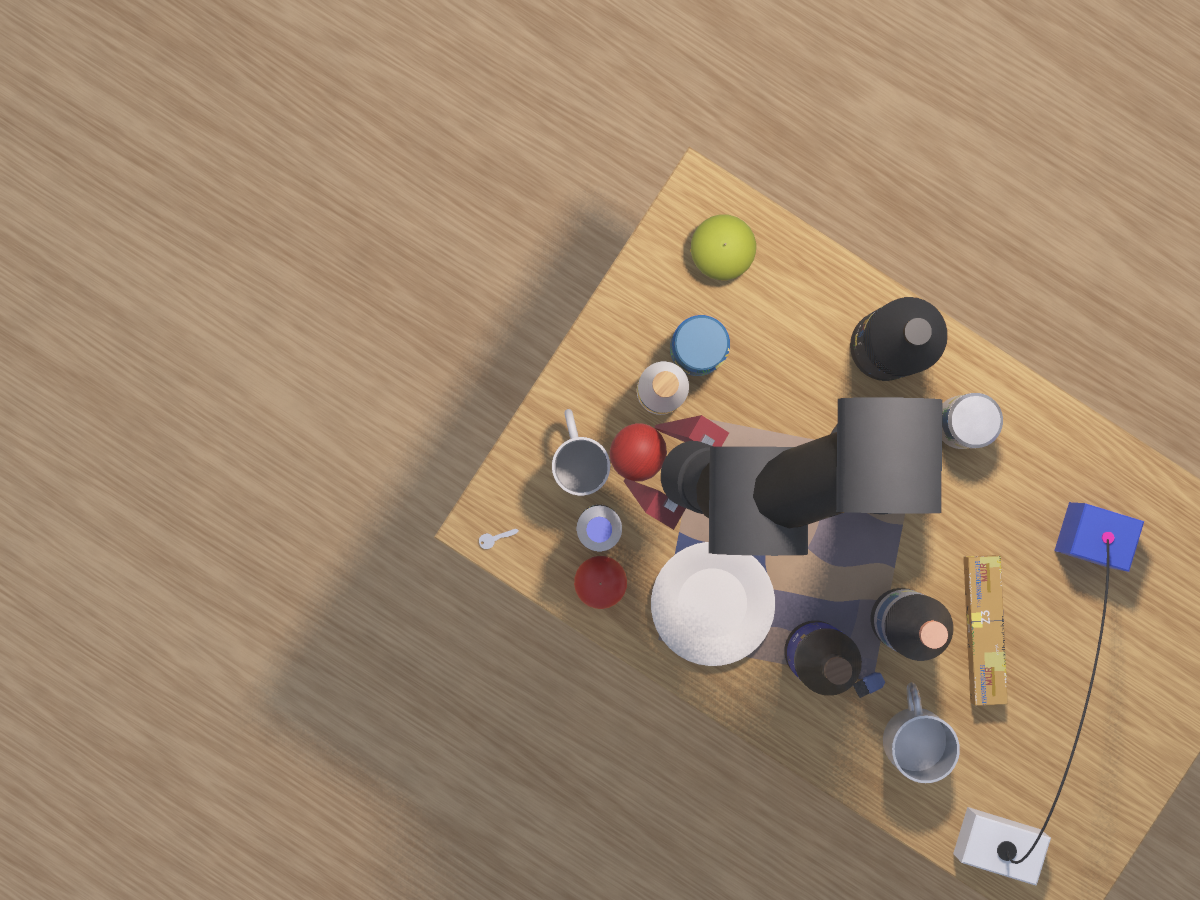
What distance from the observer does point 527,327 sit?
365.8cm

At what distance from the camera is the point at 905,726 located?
3.018 meters

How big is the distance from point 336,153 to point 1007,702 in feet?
4.434

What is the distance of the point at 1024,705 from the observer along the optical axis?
302.2 cm

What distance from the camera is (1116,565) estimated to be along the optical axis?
291.8 cm

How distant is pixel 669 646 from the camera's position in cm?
300.3

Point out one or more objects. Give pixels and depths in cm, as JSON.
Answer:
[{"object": "plate", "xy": [712, 605], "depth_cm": 301.9}]

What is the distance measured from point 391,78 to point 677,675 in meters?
1.129

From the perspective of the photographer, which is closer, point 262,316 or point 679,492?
point 679,492

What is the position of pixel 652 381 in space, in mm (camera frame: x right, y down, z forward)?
(61, -79, 2830)

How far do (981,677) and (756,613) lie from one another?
0.285 m

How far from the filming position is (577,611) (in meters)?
3.023

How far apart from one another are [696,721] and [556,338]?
61.1cm

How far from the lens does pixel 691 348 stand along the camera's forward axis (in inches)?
114.23

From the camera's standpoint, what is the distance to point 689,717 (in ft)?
11.987

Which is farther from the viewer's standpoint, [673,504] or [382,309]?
[382,309]

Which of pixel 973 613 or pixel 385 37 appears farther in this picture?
pixel 385 37

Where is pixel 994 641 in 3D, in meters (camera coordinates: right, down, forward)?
(0.482, 0.234, 2.981)
